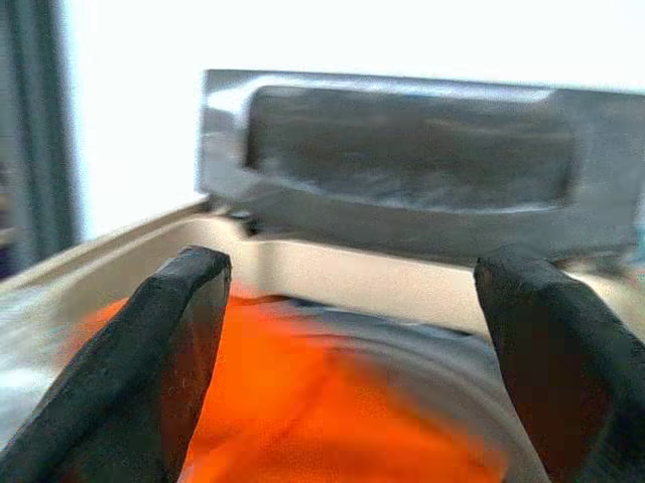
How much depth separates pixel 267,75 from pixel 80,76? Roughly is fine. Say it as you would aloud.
Thirty-nine centimetres.

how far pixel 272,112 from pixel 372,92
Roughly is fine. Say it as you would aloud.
Eleven centimetres.

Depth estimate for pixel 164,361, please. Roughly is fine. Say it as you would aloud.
Six centimetres.

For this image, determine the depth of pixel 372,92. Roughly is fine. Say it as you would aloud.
Forty-three centimetres.

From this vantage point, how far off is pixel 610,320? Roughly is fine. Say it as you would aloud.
Seven centimetres.

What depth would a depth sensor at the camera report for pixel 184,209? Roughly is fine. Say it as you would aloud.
Forty-seven centimetres.

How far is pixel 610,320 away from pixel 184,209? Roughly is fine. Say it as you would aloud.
Forty-five centimetres.

